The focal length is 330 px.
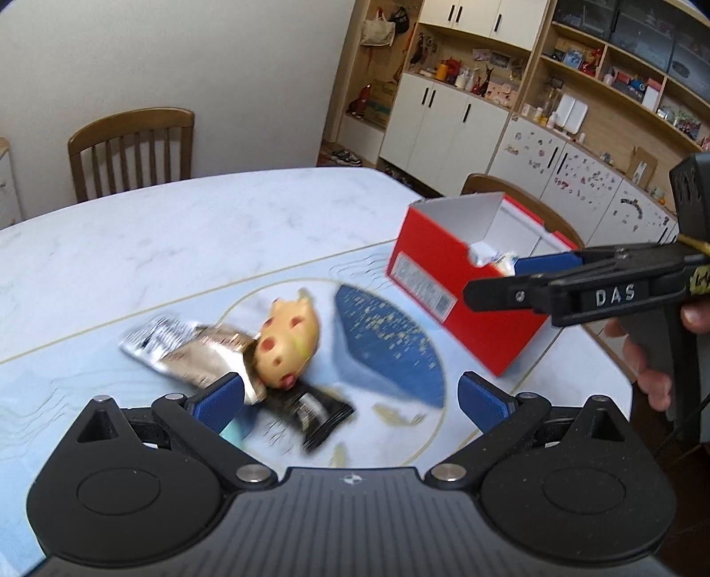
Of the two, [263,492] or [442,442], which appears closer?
[263,492]

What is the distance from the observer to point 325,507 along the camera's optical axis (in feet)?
0.164

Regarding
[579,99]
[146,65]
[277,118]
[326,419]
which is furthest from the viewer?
[579,99]

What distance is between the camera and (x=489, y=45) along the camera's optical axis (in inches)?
70.83

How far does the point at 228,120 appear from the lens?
1045mm

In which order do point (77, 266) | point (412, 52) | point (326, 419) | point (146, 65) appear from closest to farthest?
point (326, 419) < point (77, 266) < point (146, 65) < point (412, 52)

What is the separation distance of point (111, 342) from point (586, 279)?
37.9 cm

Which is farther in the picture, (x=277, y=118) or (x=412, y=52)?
(x=412, y=52)

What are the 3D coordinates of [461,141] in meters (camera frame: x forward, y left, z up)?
(2.059, -0.764, 1.077)

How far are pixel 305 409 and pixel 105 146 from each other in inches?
41.90

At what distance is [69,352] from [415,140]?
2.595 metres

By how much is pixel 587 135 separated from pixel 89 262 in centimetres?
247.7

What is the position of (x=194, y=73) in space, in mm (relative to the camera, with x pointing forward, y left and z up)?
(835, 529, 747)

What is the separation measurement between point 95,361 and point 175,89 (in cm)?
101.3

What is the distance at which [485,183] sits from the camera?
37.29 inches

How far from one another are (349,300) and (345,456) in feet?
0.633

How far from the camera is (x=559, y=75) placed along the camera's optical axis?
1.542 m

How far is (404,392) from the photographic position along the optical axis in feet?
1.041

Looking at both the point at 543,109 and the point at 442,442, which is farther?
the point at 543,109

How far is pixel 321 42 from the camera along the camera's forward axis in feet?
3.358

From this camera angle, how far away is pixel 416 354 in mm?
358

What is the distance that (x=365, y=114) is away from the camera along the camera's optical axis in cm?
268.8

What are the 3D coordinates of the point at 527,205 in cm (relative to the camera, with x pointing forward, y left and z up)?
(90.6, -54.6, 28.2)
